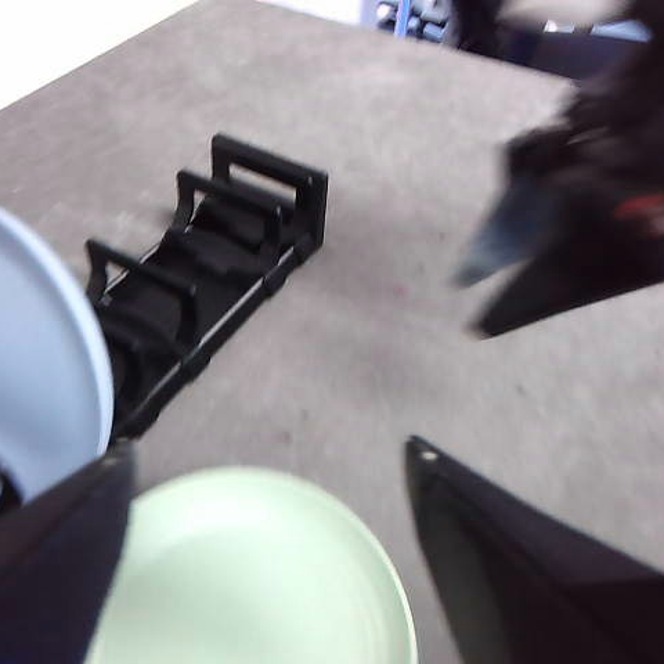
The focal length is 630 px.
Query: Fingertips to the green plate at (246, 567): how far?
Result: roughly 27.7 centimetres
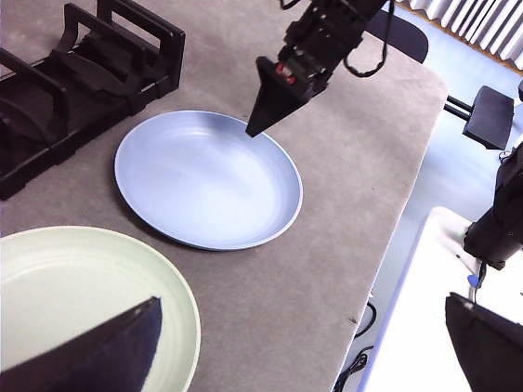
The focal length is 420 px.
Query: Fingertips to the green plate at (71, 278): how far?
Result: roughly 29.8 centimetres
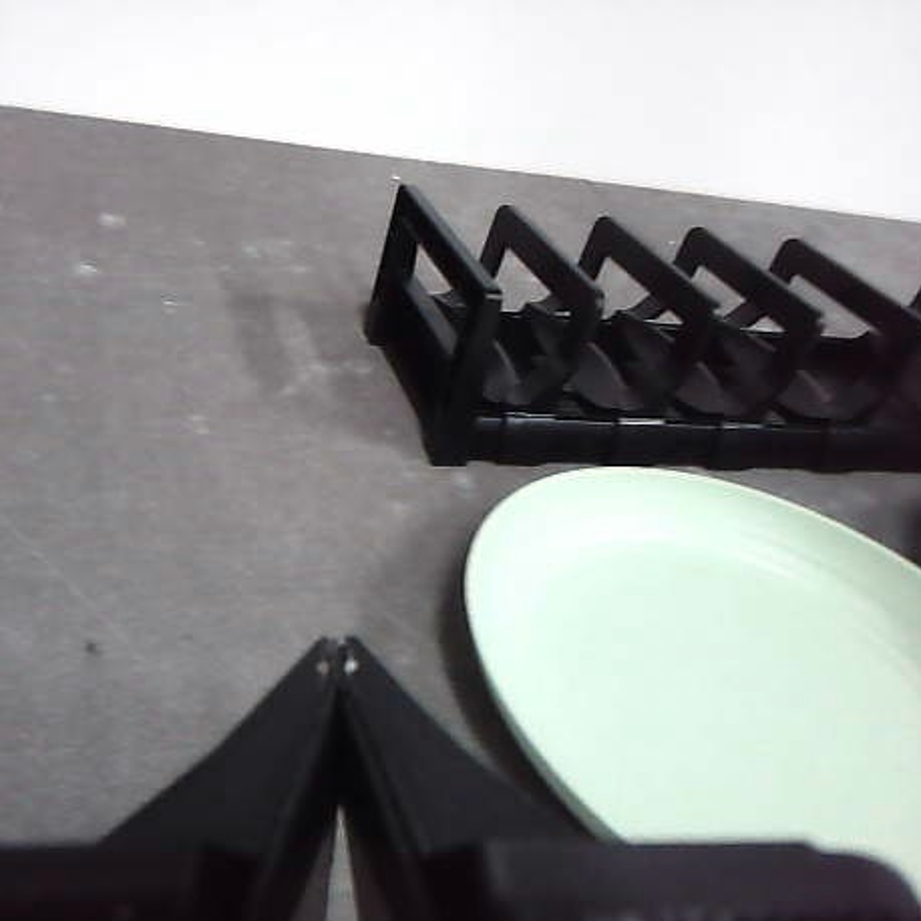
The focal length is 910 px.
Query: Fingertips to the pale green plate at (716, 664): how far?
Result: roughly 21.9 centimetres
